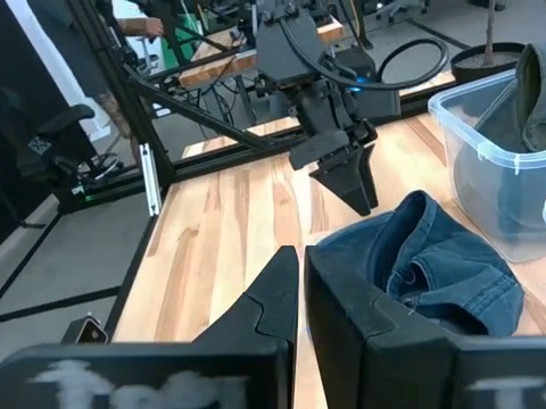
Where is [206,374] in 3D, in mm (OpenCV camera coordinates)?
(-6, 16, 34)

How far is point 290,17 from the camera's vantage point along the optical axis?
1.106ft

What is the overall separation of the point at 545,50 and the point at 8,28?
357.6 cm

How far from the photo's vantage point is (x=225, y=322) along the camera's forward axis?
64mm

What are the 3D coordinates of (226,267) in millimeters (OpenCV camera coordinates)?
(-67, 92, 543)

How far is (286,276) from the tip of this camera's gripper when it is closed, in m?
0.027

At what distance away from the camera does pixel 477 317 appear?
289 mm

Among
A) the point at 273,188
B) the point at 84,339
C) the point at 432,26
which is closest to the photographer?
the point at 84,339

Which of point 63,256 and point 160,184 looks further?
point 63,256

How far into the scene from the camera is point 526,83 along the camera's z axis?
1.404 ft

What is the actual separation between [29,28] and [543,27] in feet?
14.267

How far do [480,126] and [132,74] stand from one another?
0.597 metres

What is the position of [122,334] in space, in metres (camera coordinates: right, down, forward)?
(-0.201, 0.174, 0.492)

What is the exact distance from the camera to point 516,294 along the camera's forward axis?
0.319m

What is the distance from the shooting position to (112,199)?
85.0 cm

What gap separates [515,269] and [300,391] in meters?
0.264

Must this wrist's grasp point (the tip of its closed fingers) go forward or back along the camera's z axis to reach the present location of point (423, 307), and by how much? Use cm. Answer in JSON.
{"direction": "forward", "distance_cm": 22.0}

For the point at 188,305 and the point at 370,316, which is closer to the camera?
the point at 370,316

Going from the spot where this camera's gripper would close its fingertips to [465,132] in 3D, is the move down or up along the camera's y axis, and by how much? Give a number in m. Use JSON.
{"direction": "up", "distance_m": 0.092}

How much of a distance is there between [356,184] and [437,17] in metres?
4.911

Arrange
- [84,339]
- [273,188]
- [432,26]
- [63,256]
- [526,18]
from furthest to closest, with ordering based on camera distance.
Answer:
[432,26]
[526,18]
[63,256]
[273,188]
[84,339]

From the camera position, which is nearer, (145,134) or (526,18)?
(145,134)

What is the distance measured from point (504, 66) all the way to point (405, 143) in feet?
0.633

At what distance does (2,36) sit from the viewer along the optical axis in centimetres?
277.4

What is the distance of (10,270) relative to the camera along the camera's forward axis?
2487mm

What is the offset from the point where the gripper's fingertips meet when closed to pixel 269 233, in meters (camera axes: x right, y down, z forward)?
(-0.017, 0.027, 0.471)

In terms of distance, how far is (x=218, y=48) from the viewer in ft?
6.303
